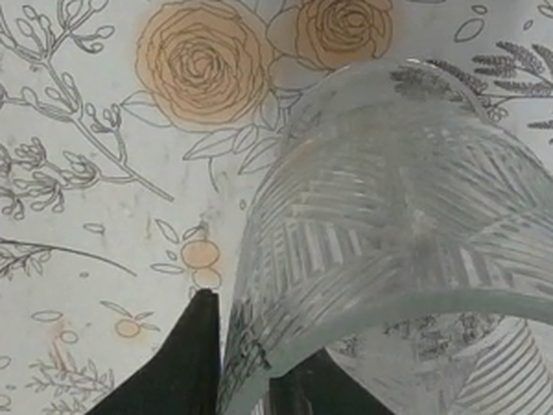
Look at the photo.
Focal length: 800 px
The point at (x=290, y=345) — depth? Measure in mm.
108 mm.
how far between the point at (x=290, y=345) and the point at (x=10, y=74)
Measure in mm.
161 mm.
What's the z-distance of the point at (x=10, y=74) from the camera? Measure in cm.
23.5 cm.
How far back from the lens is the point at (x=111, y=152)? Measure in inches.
9.7 in.
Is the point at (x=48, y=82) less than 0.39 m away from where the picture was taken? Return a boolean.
True
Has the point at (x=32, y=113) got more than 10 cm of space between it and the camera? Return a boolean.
True
